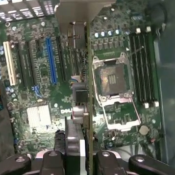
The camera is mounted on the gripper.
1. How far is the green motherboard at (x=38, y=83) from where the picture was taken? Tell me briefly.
Its depth is about 0.382 metres.
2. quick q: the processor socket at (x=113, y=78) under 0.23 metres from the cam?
no
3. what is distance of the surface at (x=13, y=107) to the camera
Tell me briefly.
Estimated at 0.381 metres.
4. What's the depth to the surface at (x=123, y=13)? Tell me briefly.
The depth is 0.384 metres.
